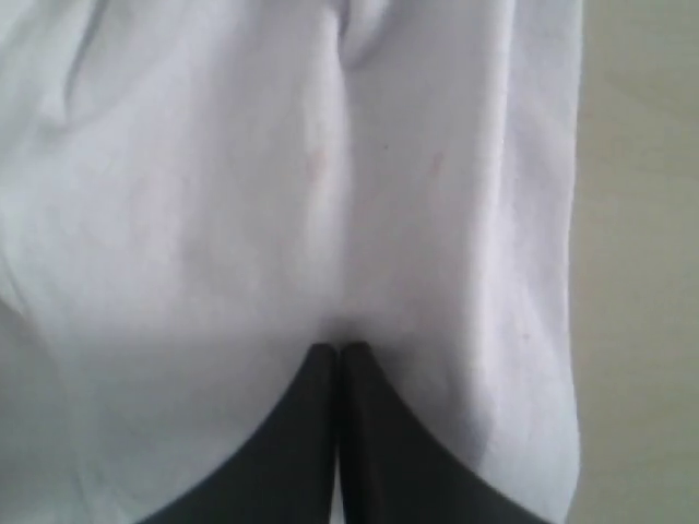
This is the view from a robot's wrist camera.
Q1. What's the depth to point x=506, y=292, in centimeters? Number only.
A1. 11.5

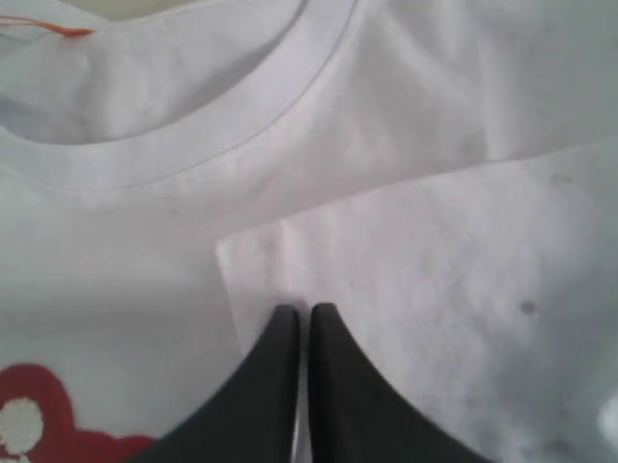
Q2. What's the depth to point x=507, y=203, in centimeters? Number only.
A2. 13.3

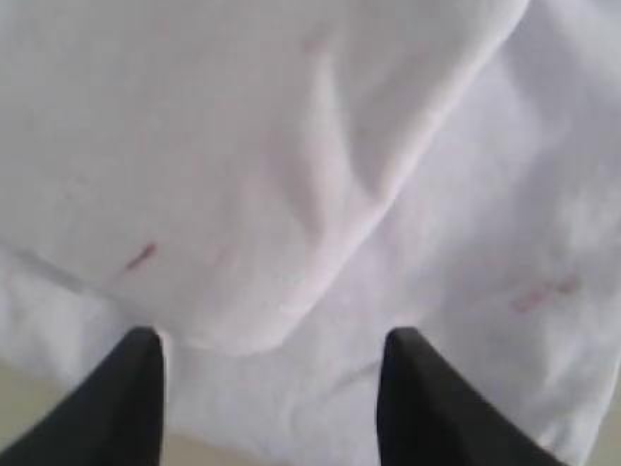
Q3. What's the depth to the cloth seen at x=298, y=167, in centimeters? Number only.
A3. 18.0

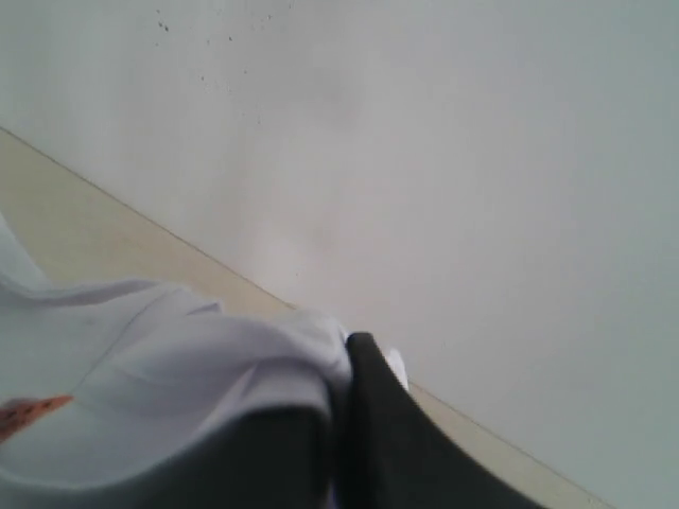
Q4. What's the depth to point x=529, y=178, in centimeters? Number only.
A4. 54.0

